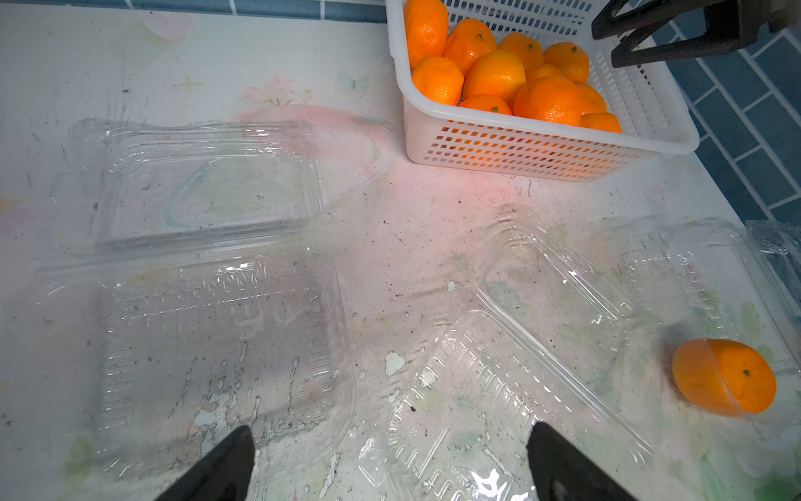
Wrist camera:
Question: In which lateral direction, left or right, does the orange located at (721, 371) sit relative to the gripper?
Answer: right

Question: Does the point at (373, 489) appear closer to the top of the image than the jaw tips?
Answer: no

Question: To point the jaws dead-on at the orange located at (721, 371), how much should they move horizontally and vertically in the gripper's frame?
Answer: 33.4 cm right and 12.7 cm down

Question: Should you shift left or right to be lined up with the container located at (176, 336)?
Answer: left

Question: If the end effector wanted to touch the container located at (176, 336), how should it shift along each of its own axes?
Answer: 18.1 cm left, 6.8 cm down and 12.5 cm forward

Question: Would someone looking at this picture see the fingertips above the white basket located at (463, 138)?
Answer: no

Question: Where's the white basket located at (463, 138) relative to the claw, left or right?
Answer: right

